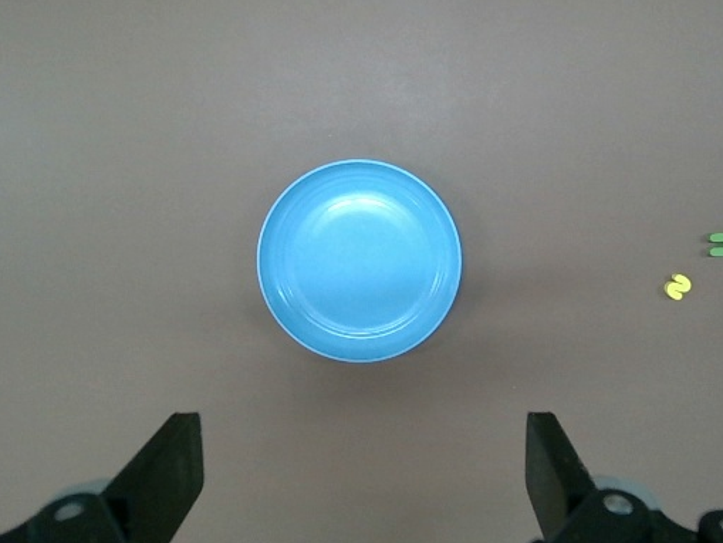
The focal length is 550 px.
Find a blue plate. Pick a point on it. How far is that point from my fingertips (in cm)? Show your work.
Where the fingertips would meet: pixel (366, 425), depth ≈ 16.4 cm
Blue plate: pixel (360, 260), depth ≈ 55.0 cm
Forward = object depth − fingertip depth = 55.0 − 16.4 = 38.6 cm
Right of the fingertips ≈ -3.0 cm
Down from the fingertips ≈ -1.8 cm
Straight-line distance = √(forward² + right² + down²) = √(38.6² + (-3.0)² + (-1.8)²) = 38.8 cm
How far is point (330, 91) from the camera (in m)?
0.544
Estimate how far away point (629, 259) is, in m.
0.556
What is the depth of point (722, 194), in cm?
55.2
